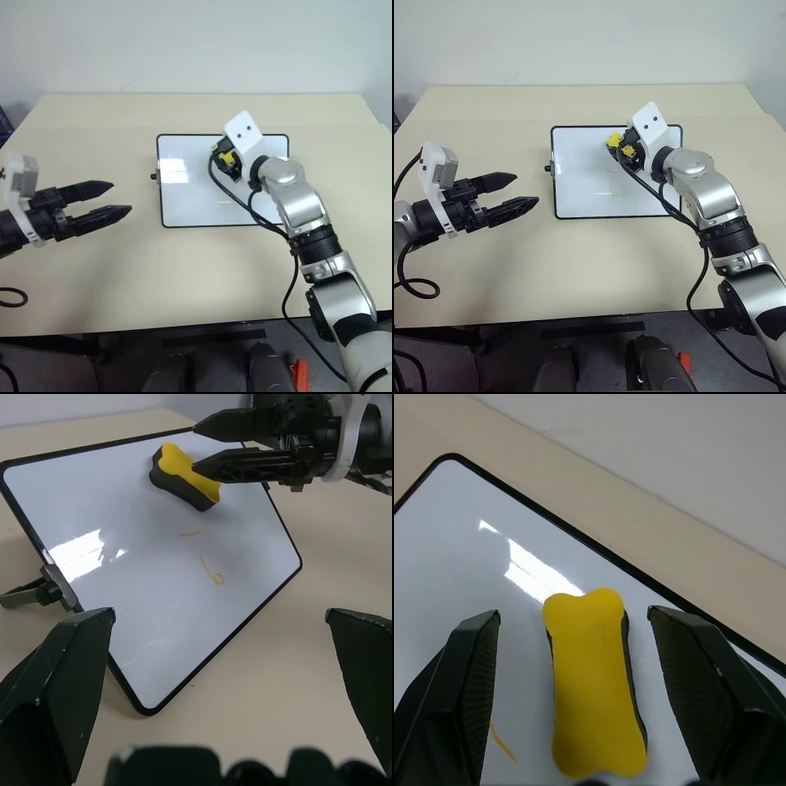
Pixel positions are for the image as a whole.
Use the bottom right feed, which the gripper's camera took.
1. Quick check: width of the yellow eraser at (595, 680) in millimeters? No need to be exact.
32 mm
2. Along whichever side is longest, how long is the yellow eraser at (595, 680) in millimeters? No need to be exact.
72 mm
